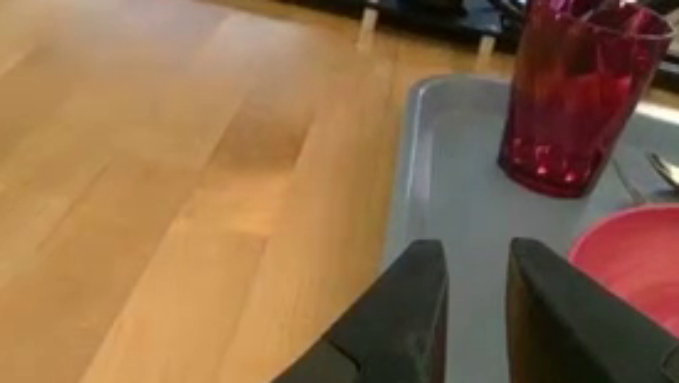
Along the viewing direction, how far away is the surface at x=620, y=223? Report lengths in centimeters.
40.2 centimeters
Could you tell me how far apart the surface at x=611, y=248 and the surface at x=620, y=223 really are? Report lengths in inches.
0.6 inches
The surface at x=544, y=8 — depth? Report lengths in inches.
17.6 inches
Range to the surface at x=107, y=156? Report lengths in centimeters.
42.5 centimeters
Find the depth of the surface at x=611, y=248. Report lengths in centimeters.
39.6 centimeters
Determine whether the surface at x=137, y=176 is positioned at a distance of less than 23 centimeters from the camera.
no
